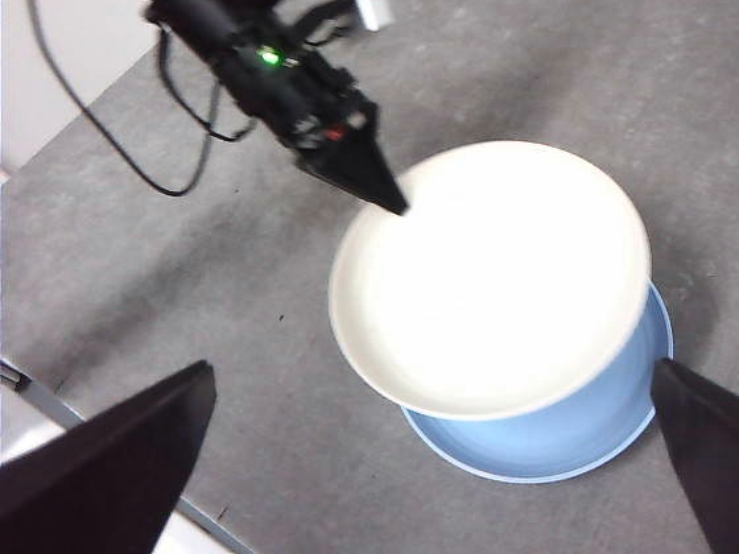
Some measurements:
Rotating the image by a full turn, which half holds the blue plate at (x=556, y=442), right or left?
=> right
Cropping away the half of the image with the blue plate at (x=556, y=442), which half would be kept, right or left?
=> left
